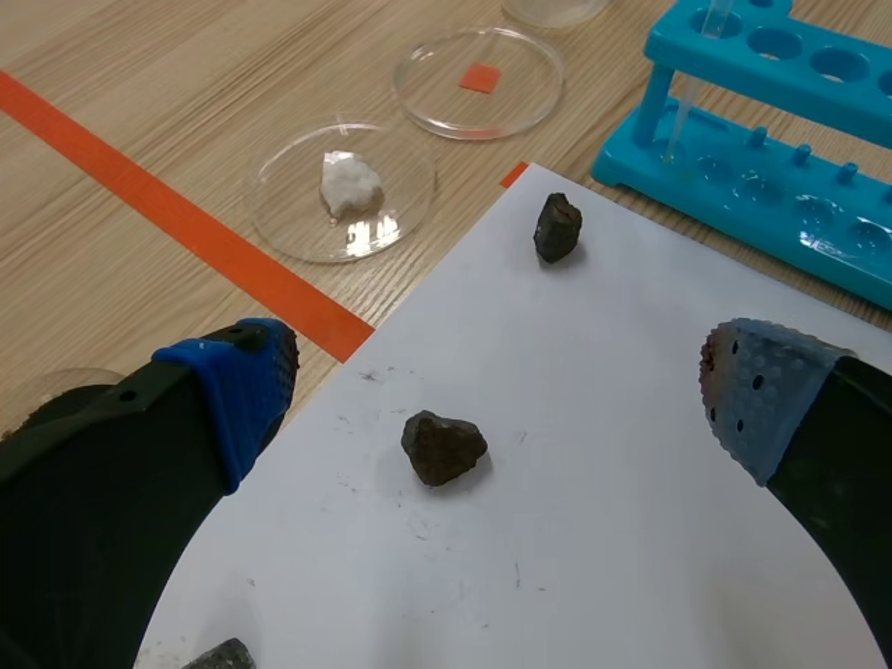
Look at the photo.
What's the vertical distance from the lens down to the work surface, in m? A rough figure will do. 0.19 metres
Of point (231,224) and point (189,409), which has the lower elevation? Point (231,224)
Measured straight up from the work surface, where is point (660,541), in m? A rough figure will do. 0.00 metres
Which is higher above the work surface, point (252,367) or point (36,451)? Point (36,451)
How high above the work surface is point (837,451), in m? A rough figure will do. 0.11 metres
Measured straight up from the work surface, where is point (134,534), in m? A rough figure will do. 0.12 metres
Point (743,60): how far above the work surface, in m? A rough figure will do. 0.07 metres
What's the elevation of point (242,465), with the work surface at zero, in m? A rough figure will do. 0.10 metres
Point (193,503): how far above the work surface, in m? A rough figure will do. 0.11 metres
